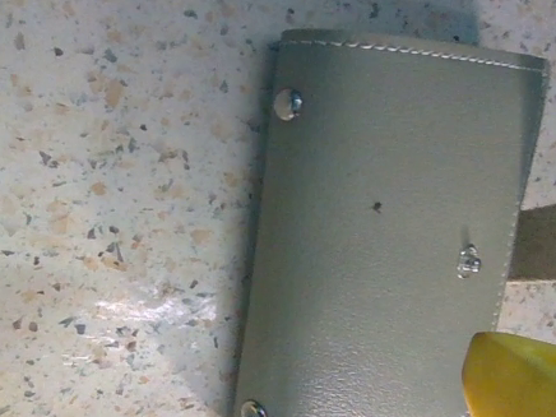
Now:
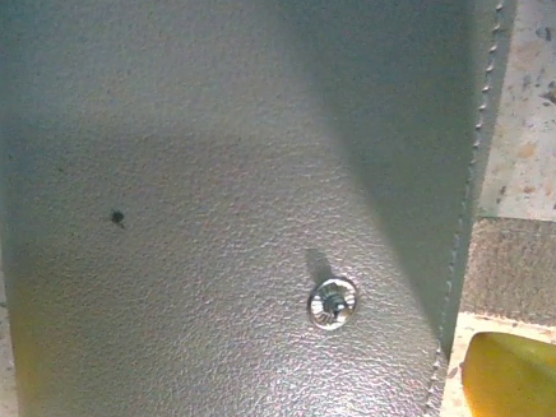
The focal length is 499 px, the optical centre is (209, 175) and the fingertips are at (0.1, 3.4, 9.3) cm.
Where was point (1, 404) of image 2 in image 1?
[186, 385]
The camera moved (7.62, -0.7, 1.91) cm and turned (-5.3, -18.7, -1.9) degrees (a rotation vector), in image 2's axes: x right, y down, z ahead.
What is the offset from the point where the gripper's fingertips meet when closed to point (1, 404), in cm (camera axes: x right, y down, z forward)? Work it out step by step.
Same point in image 1: (186, 385)
Lens distortion: small
With the camera's turn undone = (186, 385) rotated by (5.3, 18.7, 1.9) degrees = (344, 341)
Shift in x = 344 - 1 = 343 px
Pixels from centre = 344 - 209 = 135 px
Depth = (focal length × move right - pixels from centre × move ahead) / shift = (499 × 7.62 - 135 × 1.91) / 343 = (3802.38 - 257.85) / 343 = 3544.53 / 343 = 10.3 cm
Right of the camera = (x - centre x) × depth / focal length = (1 - 209) × 10.3 / 499 = -4.3 cm
Down from the camera = (y - centre y) × depth / focal length = (404 - 175) × 10.3 / 499 = 4.7 cm
From the fingertips = (right, down, depth) - fingertips = (-4.3, 4.7, 10.3) - (0.1, 3.4, 9.3) = (-4.4, 1.3, 1.0) cm
Between the fingers? maybe
